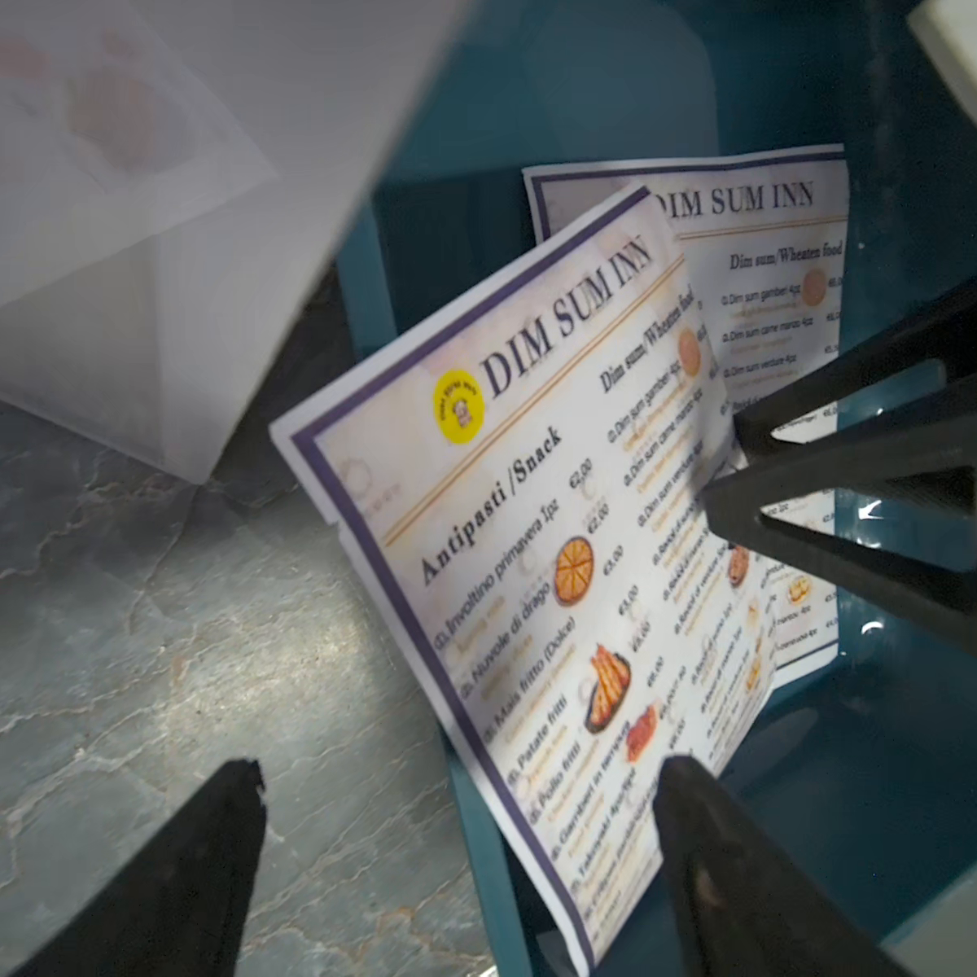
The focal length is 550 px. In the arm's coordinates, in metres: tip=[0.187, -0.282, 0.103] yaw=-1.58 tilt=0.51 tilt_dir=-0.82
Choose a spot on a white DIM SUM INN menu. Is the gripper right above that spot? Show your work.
White DIM SUM INN menu: pixel (509, 456)
Where the gripper would land: (344, 615)
Gap right in the picture ≈ 0.025 m
Gap up in the picture ≈ 0.051 m
Picture right, in the arm's axes = (cos(yaw), sin(yaw)) = (cos(-1.58), sin(-1.58)) = (-0.009, -1.000)
Picture up, in the arm's axes = (-sin(yaw), cos(yaw)) = (1.000, -0.009)
Move = gap right · picture right + gap up · picture up = 0.025 · (-0.009, -1.000) + 0.051 · (1.000, -0.009) = (0.051, -0.025) m
New position = tip + move = (0.187, -0.282) + (0.051, -0.025) = (0.238, -0.307) m
Length of the move = √(0.051² + (-0.025)²) = 0.057 m
Lined up (within 0.02 m)? 0.057 ≥ 0.02, so no
